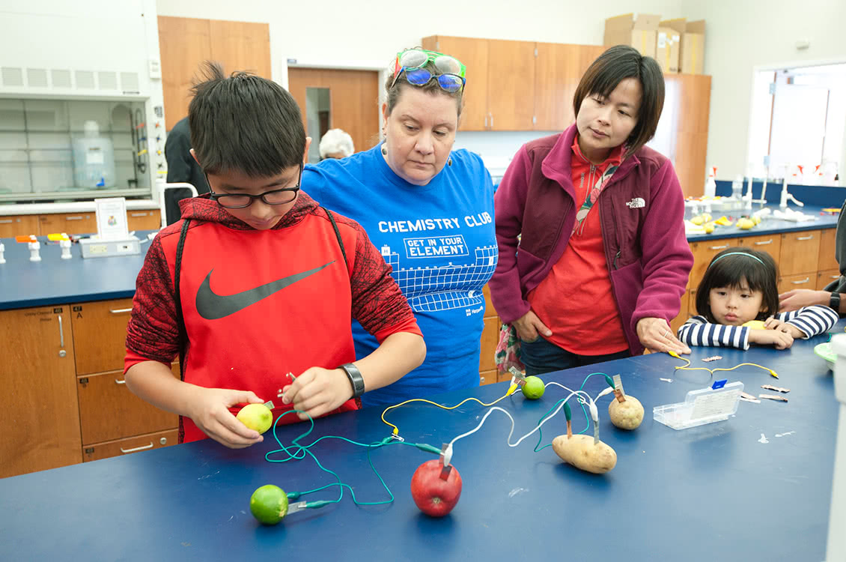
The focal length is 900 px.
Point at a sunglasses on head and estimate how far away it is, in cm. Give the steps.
Location: (427, 76)
Edges: (394, 62), (463, 76)
Size in pixels = √((463 - 394)² + (76 - 62)²) = 70 px
Actual size ≈ 12.9 cm
Depth = focal length · actual size / size in pixels = 900 · 12.9 / 70 = 165.9 cm
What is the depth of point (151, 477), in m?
1.318
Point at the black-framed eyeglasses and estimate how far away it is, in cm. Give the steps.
Location: (264, 196)
Edges: (209, 198), (299, 189)
Size in pixels = √((299 - 209)² + (198 - 189)²) = 90 px
Actual size ≈ 14.0 cm
Depth = focal length · actual size / size in pixels = 900 · 14.0 / 90 = 140.0 cm
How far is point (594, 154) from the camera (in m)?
2.057
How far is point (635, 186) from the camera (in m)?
2.033
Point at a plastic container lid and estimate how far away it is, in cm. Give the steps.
Location: (701, 407)
Edges: (656, 420), (742, 391)
Size in pixels = √((742 - 656)² + (420 - 391)²) = 91 px
Actual size ≈ 15.3 cm
Depth = focal length · actual size / size in pixels = 900 · 15.3 / 91 = 151.3 cm
